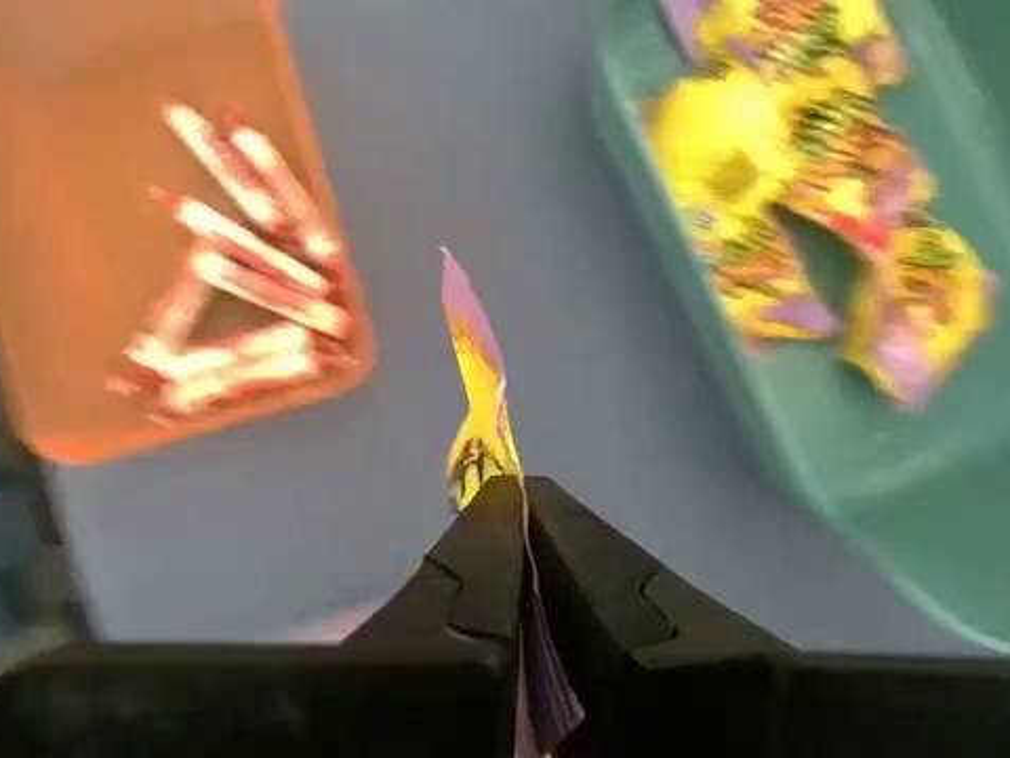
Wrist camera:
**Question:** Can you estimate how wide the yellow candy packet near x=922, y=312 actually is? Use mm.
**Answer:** Around 69mm.

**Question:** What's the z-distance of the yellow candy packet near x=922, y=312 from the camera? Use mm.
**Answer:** Around 270mm.

